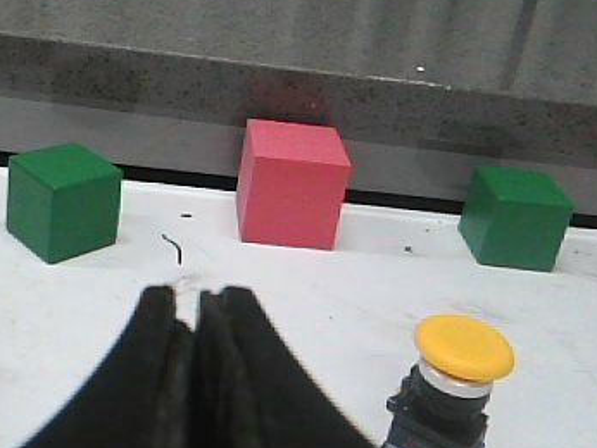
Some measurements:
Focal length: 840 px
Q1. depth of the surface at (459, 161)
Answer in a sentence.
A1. The surface at (459, 161) sits 0.600 m from the camera.

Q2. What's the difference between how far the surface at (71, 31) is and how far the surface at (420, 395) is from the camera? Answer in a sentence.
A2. The depth of the surface at (71, 31) minus the depth of the surface at (420, 395) comes out to 0.198 m.

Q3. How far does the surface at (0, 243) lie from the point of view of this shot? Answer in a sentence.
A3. Seen from the camera, the surface at (0, 243) lies at a depth of 0.475 m.

